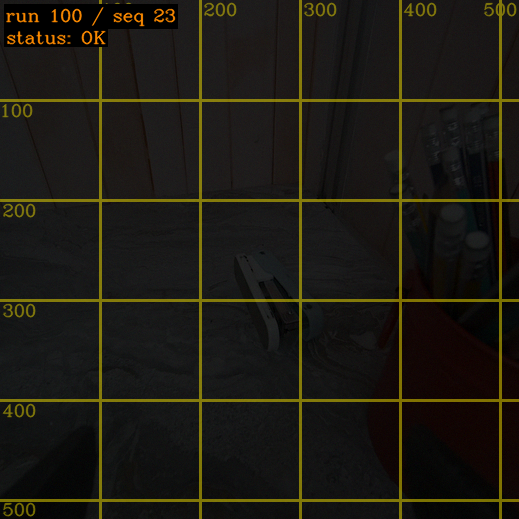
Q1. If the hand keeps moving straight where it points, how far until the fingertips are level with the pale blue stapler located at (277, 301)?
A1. 16.4cm

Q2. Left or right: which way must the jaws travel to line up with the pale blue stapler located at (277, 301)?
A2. Right

